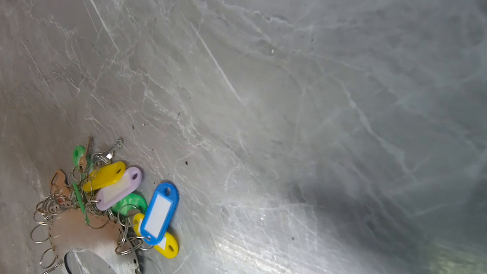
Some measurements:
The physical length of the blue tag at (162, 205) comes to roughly 4.9 cm.
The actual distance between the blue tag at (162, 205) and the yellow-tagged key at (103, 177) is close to 6.7 cm.
